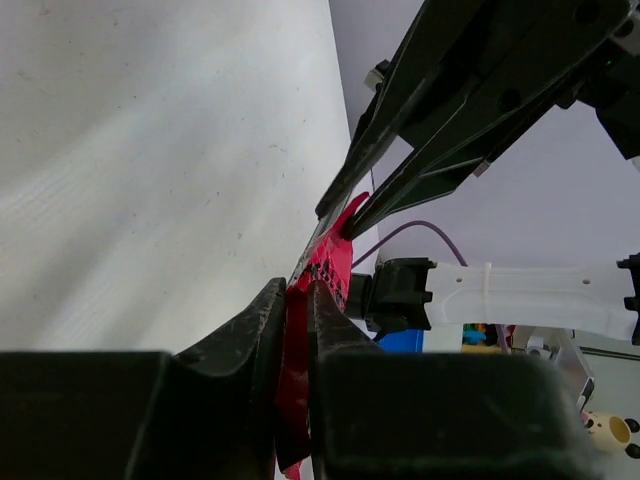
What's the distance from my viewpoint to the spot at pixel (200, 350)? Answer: approximately 8.0 centimetres
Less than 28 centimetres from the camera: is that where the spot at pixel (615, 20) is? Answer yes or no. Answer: yes
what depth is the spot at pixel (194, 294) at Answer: approximately 29.3 centimetres
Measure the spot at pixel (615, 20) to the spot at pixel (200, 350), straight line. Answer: approximately 16.2 centimetres
